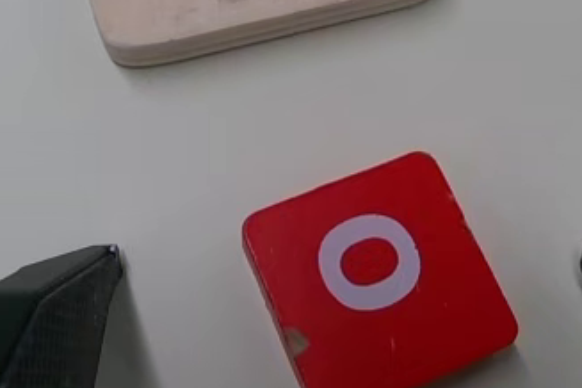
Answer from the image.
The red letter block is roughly 29 mm across.
